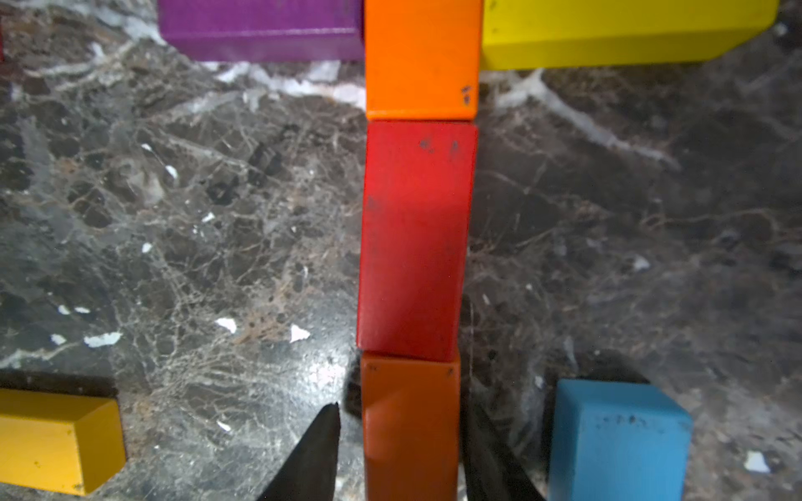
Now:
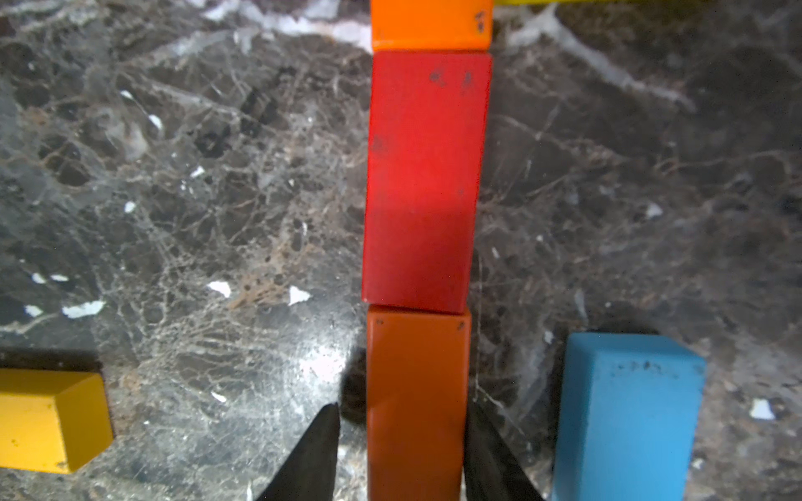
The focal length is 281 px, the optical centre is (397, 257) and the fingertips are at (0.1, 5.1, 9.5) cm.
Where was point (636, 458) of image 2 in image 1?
out of view
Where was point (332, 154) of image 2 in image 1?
[331, 204]
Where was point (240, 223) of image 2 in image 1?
[246, 265]
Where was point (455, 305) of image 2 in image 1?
[445, 353]
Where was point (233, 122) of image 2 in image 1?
[241, 173]
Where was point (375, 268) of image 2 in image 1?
[368, 317]
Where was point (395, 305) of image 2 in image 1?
[388, 351]
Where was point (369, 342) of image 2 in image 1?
[363, 385]
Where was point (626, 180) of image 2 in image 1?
[613, 234]
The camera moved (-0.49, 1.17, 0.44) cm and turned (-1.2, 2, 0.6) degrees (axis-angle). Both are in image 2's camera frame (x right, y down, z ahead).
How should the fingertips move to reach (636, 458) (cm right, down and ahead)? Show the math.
Match in image 1: out of view, so can't triangulate
Estimated depth ≈ 7.7 cm
Right of the camera ≈ 6.6 cm
Down from the camera ≈ 5.2 cm
From the fingertips = (right, down, depth) - fingertips = (6.6, 5.2, 7.7) - (0.1, 5.1, 9.5) = (6.5, 0.1, -1.8) cm
Would the fingertips close on that exact spot? no
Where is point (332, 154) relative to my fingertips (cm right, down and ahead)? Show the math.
Match in image 1: (331, 204)
Lens distortion: small
Corrected for the turn = (331, 204) rotated by (1.2, -2, -0.6) degrees = (320, 198)
Parallax in y = 198 - 154 = 44 px
Pixels from centre = 198 - 257 = -59 px
Depth = (focal length * move down - pixels from centre * move ahead) / parallax = (281 * 1.17 - (-59) * 0.44) / 44 = (328.77 - (-25.96)) / 44 = 354.73 / 44 = 8.1 cm
Right of the camera ≈ -1.9 cm
Down from the camera ≈ -2.7 cm
From the fingertips = (right, down, depth) - fingertips = (-1.9, -2.7, 8.1) - (0.1, 5.1, 9.5) = (-2.0, -7.8, -1.4) cm
Would the fingertips close on that exact spot? no
